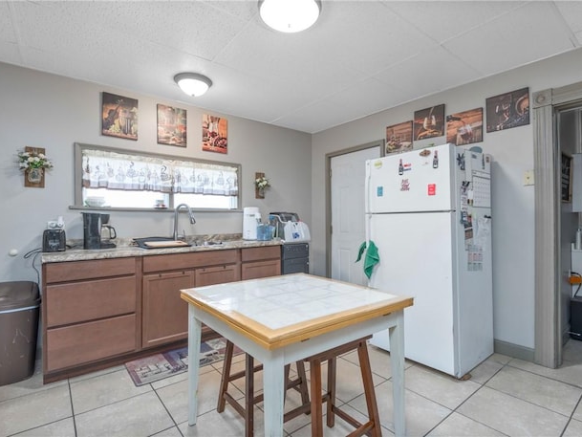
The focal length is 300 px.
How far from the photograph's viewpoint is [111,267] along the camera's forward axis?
243 centimetres

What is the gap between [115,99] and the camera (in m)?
2.99

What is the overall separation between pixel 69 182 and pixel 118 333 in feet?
4.72

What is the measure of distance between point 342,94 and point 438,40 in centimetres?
111

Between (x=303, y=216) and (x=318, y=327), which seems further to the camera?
(x=303, y=216)

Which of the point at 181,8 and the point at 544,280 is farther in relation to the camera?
the point at 544,280

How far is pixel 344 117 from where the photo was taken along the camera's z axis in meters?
3.88

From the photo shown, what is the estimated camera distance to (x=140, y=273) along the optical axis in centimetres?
258

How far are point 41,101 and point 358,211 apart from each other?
344 centimetres

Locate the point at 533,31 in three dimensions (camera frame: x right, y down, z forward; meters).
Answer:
(1.68, -1.29, 2.06)

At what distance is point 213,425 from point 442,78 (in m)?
3.28

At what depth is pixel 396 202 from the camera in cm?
256

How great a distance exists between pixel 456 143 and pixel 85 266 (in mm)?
3436

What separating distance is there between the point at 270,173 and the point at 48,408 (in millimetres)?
3138

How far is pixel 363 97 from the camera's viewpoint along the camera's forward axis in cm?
324

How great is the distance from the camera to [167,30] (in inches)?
81.8

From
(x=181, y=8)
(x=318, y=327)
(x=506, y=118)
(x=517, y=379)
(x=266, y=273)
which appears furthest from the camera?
(x=266, y=273)

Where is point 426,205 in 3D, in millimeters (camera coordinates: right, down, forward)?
(1067, -105, 2357)

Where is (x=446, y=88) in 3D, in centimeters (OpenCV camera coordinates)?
(155, -129, 299)

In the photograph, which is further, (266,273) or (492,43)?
(266,273)

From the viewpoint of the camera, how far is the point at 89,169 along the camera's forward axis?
2.89 meters

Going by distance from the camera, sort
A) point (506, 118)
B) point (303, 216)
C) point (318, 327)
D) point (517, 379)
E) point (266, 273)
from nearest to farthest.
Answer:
point (318, 327), point (517, 379), point (506, 118), point (266, 273), point (303, 216)

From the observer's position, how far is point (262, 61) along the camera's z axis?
2.50m
